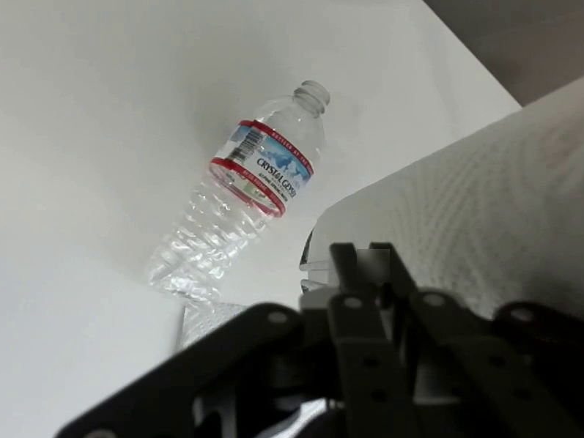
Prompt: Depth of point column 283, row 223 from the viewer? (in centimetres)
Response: Point column 283, row 223 sits 45.8 cm from the camera.

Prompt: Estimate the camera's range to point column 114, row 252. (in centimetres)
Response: The camera is separated from point column 114, row 252 by 39.3 cm.

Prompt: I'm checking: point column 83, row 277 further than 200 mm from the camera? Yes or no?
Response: yes

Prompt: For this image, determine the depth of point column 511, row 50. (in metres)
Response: Measured from the camera, point column 511, row 50 is 1.045 m away.

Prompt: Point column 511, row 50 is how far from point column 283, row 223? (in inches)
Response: The vector from point column 283, row 223 to point column 511, row 50 has a length of 31.3 in.

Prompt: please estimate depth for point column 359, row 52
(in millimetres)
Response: Point column 359, row 52 is at a depth of 477 mm.

